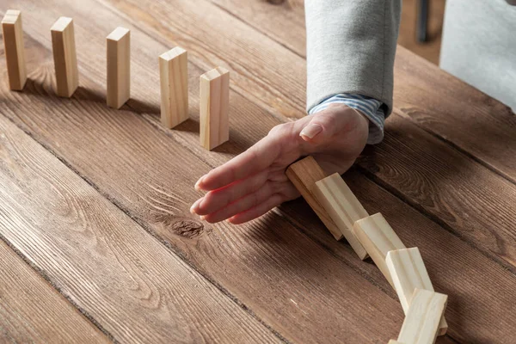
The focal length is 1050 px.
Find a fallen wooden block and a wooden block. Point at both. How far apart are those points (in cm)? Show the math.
Fallen wooden block: pixel (410, 278), depth ≈ 78.4 cm
Wooden block: pixel (341, 208), depth ≈ 83.4 cm
Gap in the image plane ≈ 6.9 cm
Depth gap = 83.4 − 78.4 = 5.0 cm
Straight-line distance = √(gap in the image plane² + depth gap²) = √(6.9² + 5.0²) = 8.5 cm
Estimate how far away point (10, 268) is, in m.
0.803
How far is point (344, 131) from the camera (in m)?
0.871
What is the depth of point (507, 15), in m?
0.928
